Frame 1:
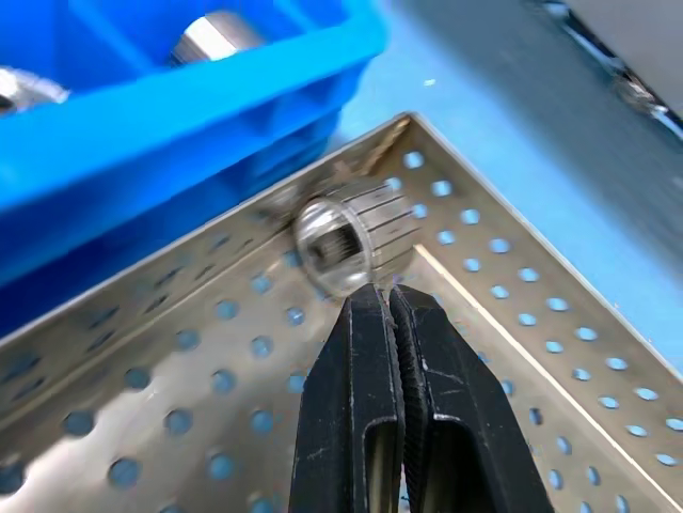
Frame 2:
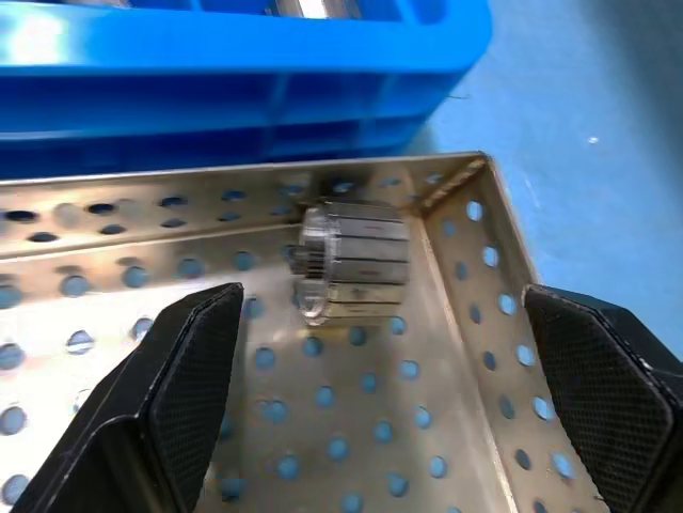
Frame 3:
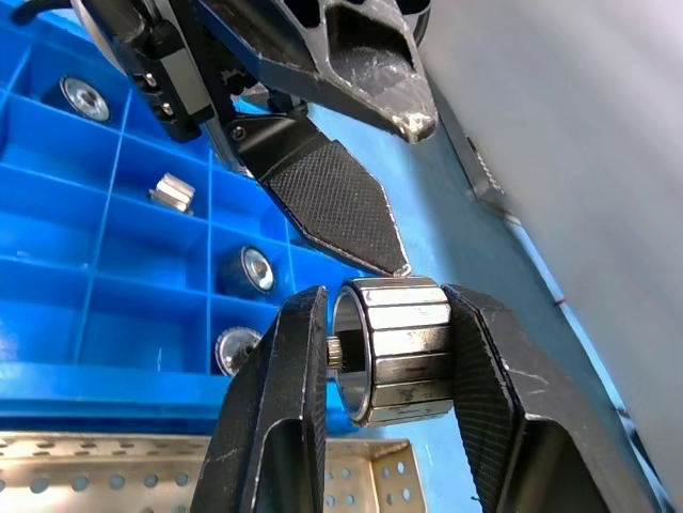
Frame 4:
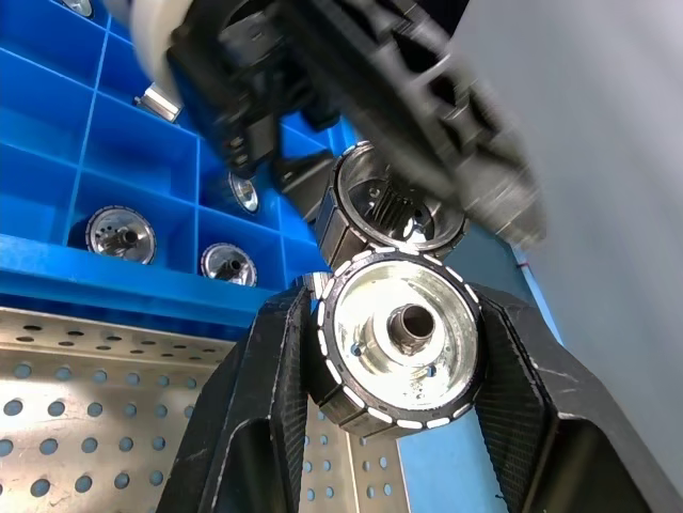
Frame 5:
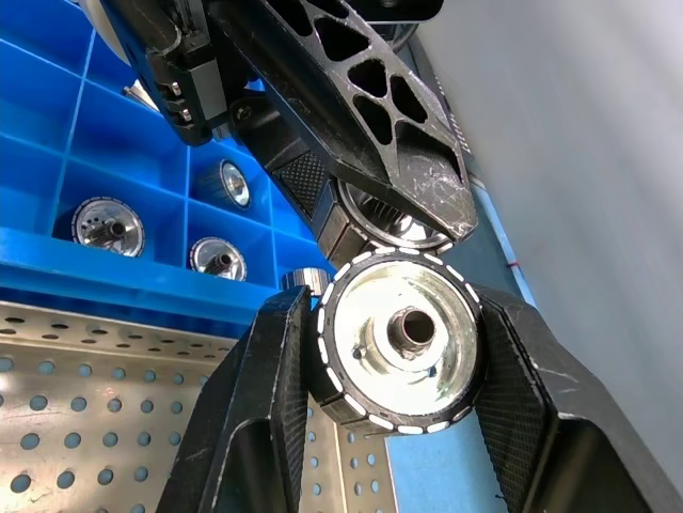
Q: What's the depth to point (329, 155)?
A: Point (329, 155) sits about 76 millimeters away.
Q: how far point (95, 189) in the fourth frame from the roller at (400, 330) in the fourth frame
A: Just about 179 millimeters.
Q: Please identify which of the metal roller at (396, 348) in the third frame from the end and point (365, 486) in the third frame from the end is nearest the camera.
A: Going with the metal roller at (396, 348) in the third frame from the end.
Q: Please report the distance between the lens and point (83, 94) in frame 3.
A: About 259 millimeters from the camera.
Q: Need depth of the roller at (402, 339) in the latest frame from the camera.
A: The roller at (402, 339) in the latest frame sits about 76 millimeters away.
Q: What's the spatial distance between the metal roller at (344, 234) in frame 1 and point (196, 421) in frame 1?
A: Estimated: 69 millimeters.
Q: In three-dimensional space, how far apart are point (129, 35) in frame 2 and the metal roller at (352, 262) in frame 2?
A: Looks like 63 millimeters.
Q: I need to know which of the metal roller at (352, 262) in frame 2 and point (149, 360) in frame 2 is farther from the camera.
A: It's the metal roller at (352, 262) in frame 2.
